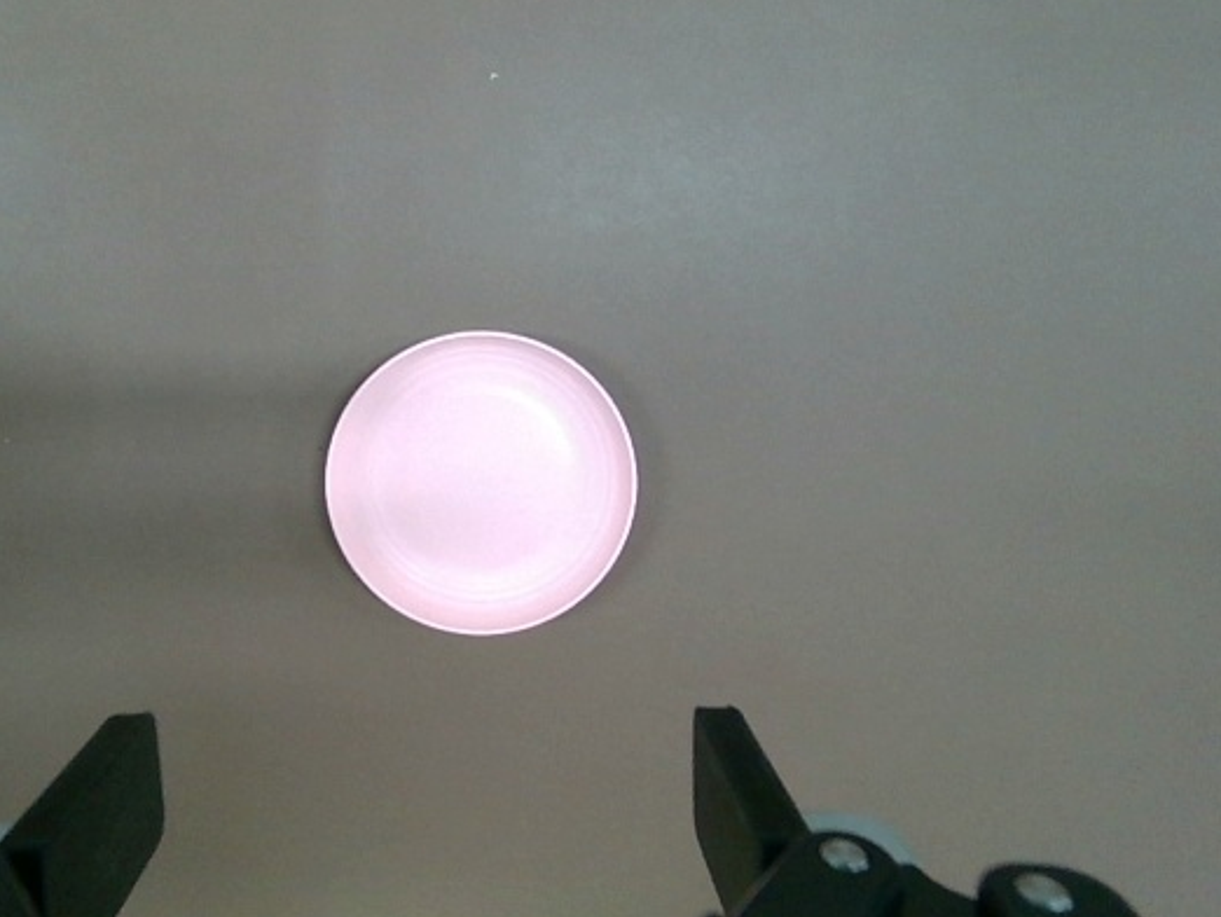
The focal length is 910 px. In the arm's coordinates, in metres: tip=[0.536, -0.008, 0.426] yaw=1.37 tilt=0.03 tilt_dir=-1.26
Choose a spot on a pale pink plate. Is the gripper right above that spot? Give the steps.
Pale pink plate: pixel (478, 464)
Where the gripper would land: (483, 405)
Offset right in the picture ≈ -0.003 m
Offset up in the picture ≈ -0.038 m
Picture right, in the arm's axes = (cos(yaw), sin(yaw)) = (cos(1.37), sin(1.37)) = (0.199, 0.980)
Picture up, in the arm's axes = (-sin(yaw), cos(yaw)) = (-0.980, 0.199)
Move = offset right × picture right + offset up × picture up = -0.003 × (0.199, 0.980) + (-0.038) × (-0.980, 0.199) = (0.037, -0.011) m
New position = tip + move = (0.536, -0.008) + (0.037, -0.011) = (0.573, -0.019) m
Distance to move = √(0.037² + (-0.011)²) = 0.039 m
Lined up (within 0.02 m)? 0.039 ≥ 0.02, so no
